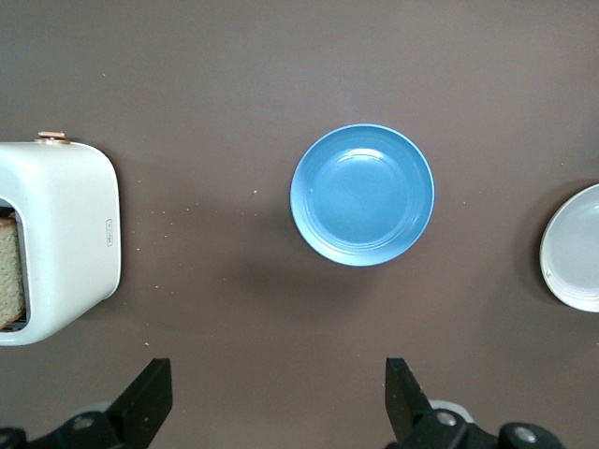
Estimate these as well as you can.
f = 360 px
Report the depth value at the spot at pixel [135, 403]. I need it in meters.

The depth is 0.117 m.

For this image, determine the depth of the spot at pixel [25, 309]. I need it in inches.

Around 15.9 in.

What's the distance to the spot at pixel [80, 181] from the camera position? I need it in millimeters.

Around 431 mm.

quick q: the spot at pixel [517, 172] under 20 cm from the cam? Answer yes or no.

No.

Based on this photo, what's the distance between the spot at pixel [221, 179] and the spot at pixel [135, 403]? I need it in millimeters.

Looks like 430 mm.

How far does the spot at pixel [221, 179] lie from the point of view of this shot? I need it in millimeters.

Around 523 mm.

